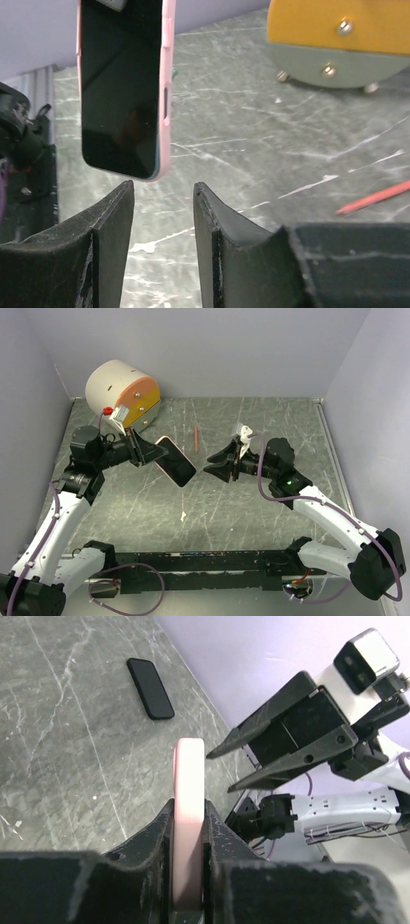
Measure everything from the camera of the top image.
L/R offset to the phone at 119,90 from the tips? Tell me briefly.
From here, 3.1cm left.
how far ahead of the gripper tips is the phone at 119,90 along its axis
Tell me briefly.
Looks like 6.8cm.
